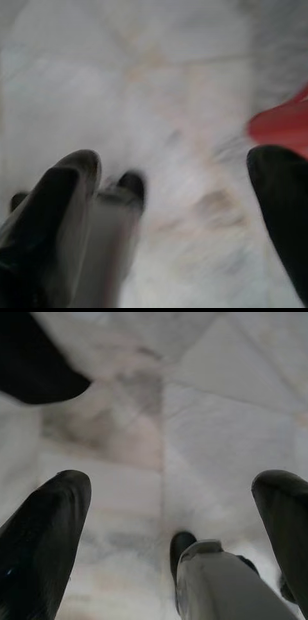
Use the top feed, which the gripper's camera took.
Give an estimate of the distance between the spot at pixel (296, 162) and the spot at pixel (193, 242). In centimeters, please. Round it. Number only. 58
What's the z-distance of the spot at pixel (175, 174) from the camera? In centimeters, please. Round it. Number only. 61
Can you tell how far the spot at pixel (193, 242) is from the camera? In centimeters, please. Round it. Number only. 62
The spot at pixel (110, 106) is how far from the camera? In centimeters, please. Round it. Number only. 61
